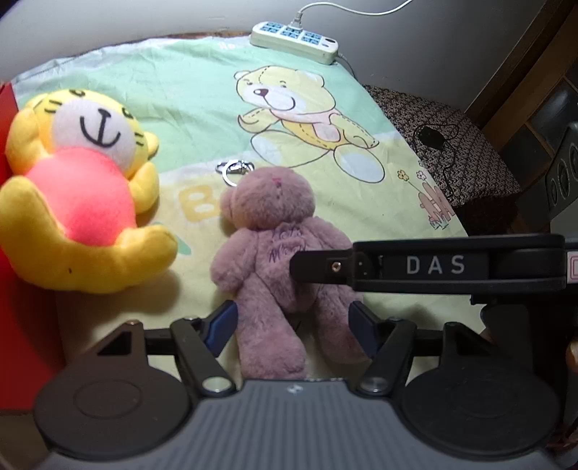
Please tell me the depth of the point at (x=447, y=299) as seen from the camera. About 24.7 cm
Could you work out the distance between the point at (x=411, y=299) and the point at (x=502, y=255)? About 18.0 cm
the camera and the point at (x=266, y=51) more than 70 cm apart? No
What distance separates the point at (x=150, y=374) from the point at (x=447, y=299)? About 27.3 cm
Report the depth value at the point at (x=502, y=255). About 6.6 cm
